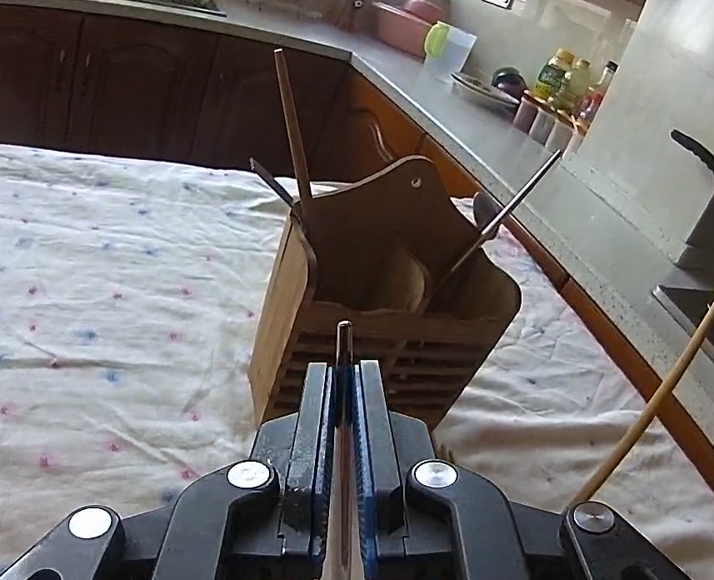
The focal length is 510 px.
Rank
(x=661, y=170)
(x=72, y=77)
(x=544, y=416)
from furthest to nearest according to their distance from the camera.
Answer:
(x=72, y=77), (x=661, y=170), (x=544, y=416)

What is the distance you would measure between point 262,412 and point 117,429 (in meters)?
0.094

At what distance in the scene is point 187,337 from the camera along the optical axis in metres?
0.373

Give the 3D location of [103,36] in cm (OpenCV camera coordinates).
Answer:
(-60.7, -59.9, 101.6)

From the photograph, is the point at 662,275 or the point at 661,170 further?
the point at 661,170

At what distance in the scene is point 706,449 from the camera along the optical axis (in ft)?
1.487

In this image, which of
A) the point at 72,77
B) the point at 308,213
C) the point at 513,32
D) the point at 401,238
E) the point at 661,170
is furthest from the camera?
the point at 513,32

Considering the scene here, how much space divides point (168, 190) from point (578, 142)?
0.894 meters

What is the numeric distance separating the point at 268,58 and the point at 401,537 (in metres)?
1.323

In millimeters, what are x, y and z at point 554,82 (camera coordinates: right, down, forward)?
(539, -547, 1236)

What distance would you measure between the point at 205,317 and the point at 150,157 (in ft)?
3.422

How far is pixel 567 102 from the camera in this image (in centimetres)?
121.0

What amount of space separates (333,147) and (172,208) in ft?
2.944

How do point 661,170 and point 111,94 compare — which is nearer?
point 661,170

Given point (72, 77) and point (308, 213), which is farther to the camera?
point (72, 77)

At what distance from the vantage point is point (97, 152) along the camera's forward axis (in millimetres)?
1199

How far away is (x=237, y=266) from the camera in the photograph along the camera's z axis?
0.462 m

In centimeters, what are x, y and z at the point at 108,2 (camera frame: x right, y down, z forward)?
(-58.0, -66.3, 96.3)

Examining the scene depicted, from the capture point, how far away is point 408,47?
157.9 cm

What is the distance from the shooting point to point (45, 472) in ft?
0.796

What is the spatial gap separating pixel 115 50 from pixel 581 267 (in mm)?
1118

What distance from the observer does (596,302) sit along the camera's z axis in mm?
610

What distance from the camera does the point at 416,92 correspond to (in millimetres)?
1100
